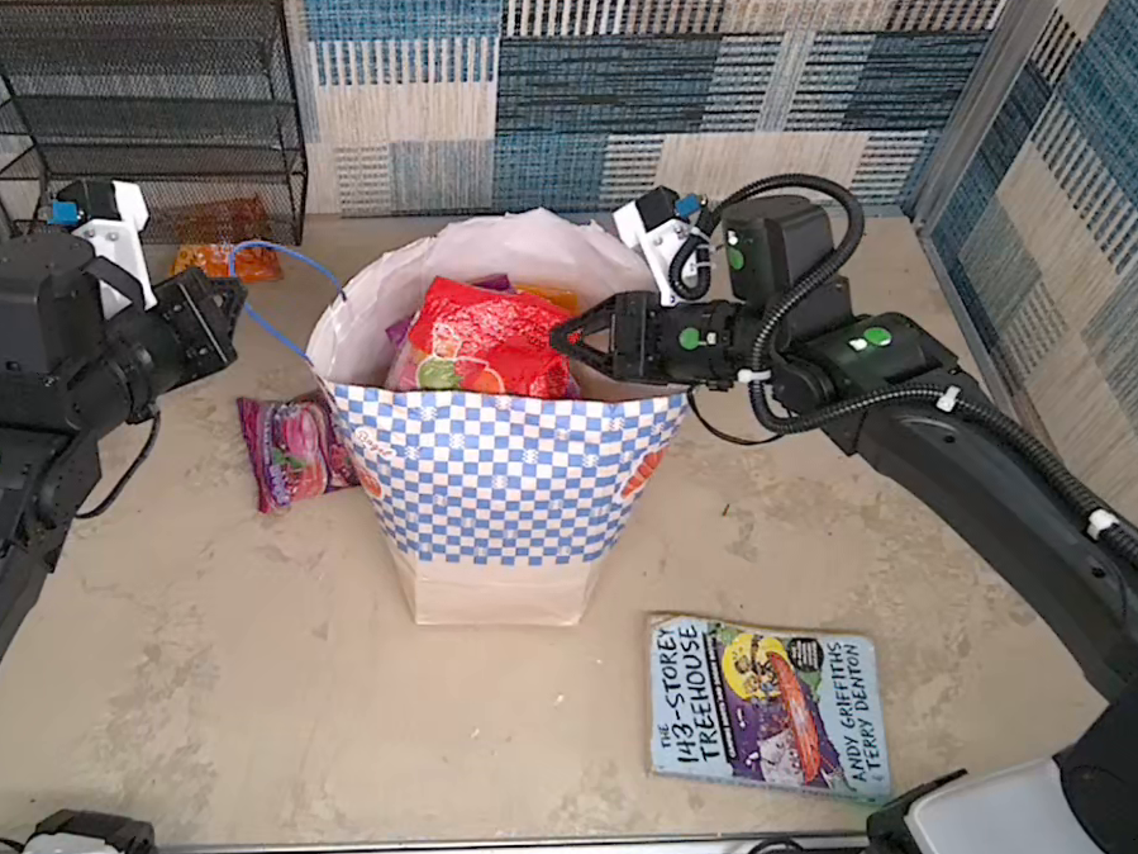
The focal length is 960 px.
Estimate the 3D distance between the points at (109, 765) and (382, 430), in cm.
38.6
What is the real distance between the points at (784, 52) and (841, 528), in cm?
53.9
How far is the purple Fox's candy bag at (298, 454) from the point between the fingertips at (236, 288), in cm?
31.6
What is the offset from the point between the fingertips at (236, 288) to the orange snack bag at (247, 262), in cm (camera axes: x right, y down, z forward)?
-7.8, -4.3, 45.9
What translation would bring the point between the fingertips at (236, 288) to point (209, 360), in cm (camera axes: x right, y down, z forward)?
0.3, 4.9, -9.9
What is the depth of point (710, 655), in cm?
85.4
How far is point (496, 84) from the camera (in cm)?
113.7
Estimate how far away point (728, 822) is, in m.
0.796
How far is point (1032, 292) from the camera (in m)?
1.080
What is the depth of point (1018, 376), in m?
1.103
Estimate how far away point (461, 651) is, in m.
0.883
